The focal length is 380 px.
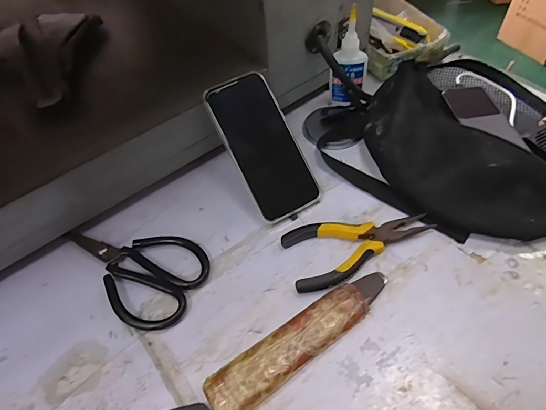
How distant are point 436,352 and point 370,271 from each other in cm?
9.1

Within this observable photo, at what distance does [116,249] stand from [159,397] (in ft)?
0.524

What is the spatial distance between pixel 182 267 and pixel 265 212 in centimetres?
10.6

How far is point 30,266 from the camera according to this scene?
0.414m

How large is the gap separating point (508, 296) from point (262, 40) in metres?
0.368

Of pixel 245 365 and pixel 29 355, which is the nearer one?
pixel 245 365

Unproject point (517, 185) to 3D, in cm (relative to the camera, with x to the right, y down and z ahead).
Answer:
(25.5, -2.1, 39.3)

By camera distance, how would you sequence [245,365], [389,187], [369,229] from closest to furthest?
1. [245,365]
2. [369,229]
3. [389,187]

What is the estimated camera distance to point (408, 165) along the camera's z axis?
415 millimetres

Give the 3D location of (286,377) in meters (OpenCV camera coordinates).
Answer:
(0.012, 0.145, 0.316)

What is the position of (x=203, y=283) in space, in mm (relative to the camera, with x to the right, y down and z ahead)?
(-72, 80, 387)

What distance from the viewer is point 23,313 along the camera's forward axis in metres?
0.391

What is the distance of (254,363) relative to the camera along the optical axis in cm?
32.0

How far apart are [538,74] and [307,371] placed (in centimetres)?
205.3

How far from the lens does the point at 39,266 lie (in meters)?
0.414

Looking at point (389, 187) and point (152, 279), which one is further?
point (389, 187)

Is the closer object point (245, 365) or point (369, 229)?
point (245, 365)

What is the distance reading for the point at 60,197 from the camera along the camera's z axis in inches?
15.04

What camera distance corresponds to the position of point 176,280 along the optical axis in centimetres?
38.5

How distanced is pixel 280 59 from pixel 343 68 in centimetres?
8.8

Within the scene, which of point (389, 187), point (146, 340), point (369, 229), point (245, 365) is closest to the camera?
point (245, 365)

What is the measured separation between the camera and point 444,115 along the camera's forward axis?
43.0 cm

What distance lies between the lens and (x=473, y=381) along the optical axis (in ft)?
1.025
